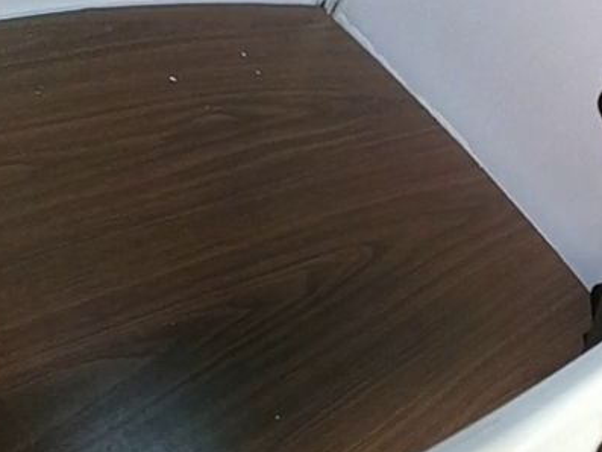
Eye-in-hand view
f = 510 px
The distance from the surface at (266, 345) to the surface at (131, 436) is 11.6 cm.
The distance from the camera to the surface at (131, 436) comes out to 27.6 cm.
The distance from the camera to the surface at (507, 9) minus the distance to the surface at (141, 351) comes out to 28.3 cm.
Of the surface at (266, 345) and the surface at (564, 59), the one farther from the camera is the surface at (564, 59).
In this image, the depth of the surface at (325, 164) is roughly 50.9 cm.
Between the surface at (325, 164) and the surface at (141, 351), the distance is 27.2 cm.
The camera is separated from the surface at (56, 246) by 34.1 cm.
